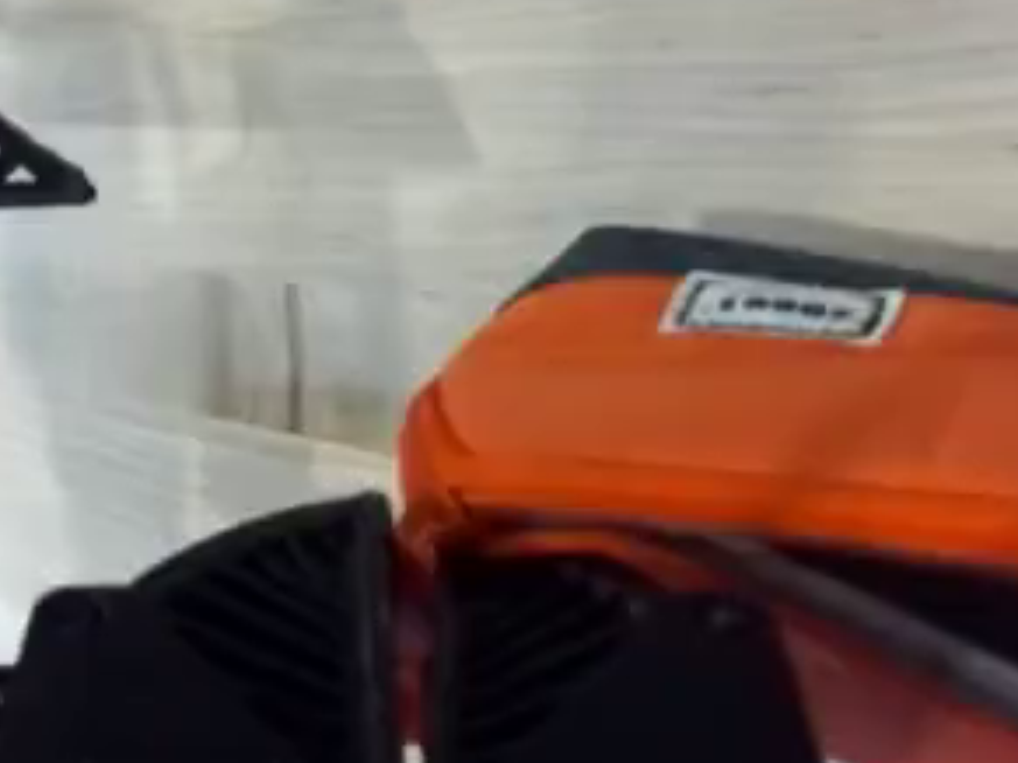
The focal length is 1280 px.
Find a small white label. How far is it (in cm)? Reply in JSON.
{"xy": [785, 309], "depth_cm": 22.3}
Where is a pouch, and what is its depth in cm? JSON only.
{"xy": [1009, 509], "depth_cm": 18.5}
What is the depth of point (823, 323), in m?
0.219
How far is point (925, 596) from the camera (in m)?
0.199
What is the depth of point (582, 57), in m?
0.318
